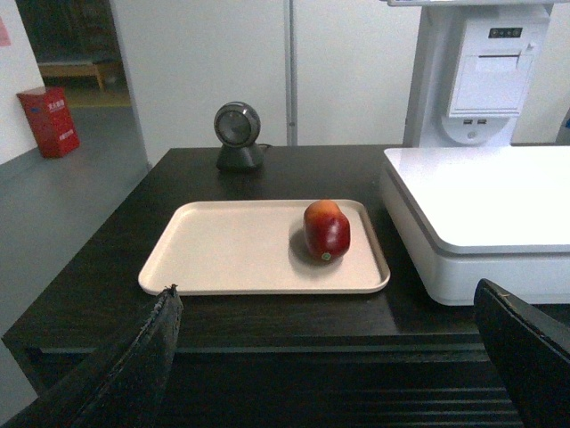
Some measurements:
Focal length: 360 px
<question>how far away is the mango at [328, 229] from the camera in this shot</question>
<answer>44.1 centimeters.</answer>
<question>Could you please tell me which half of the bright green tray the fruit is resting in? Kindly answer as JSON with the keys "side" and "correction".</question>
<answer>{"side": "right", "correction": "The tray is pale cream, not bright green."}</answer>
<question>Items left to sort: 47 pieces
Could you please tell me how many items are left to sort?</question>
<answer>47 pieces</answer>
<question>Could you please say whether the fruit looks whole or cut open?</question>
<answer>It looks whole.</answer>
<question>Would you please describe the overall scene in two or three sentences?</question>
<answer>A dark table holds a shallow pale tray with a reddish fruit in it, a large white container to the right, and a small dark device with a round face behind the tray. A white machine stands at the back right, and a red box sits on the grey floor to the left. Two dark gripper fingers reach in from the lower edges of the view.</answer>
